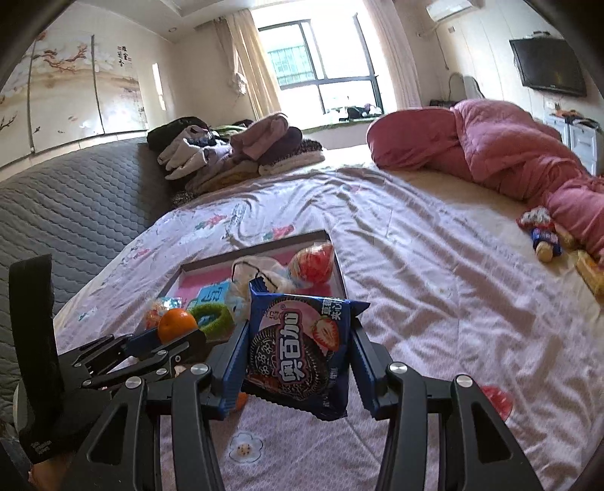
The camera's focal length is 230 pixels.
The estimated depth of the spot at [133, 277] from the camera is 51 cm.
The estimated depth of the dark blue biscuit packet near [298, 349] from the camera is 10 cm.
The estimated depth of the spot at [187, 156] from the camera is 117 cm.
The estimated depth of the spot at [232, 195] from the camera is 91 cm.
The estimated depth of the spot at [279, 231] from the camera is 52 cm.
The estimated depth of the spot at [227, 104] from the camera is 220 cm.
